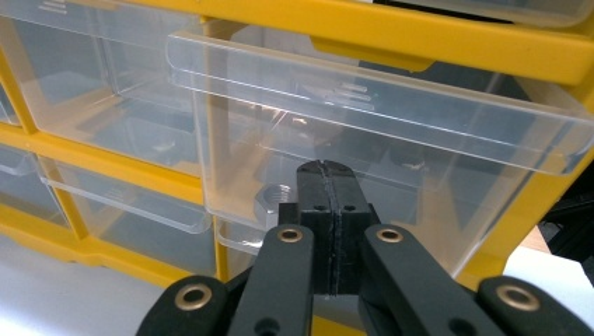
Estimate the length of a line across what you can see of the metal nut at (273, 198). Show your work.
Actual size ≈ 1.8 cm
Edges: (259, 220), (283, 185)
Size in the image = √((283 − 259)² + (220 − 185)²) = 42 px
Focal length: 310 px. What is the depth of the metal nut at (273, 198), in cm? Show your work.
Depth = focal length × actual size ÷ size in the image = 310 × 1.8 ÷ 42 = 13.3 cm
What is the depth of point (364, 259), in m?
0.07
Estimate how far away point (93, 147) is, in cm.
17.3
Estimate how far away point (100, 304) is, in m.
0.22
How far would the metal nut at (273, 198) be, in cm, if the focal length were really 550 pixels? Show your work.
Depth = focal length × actual size ÷ size in the image = 550 × 1.8 ÷ 42 = 23.6 cm
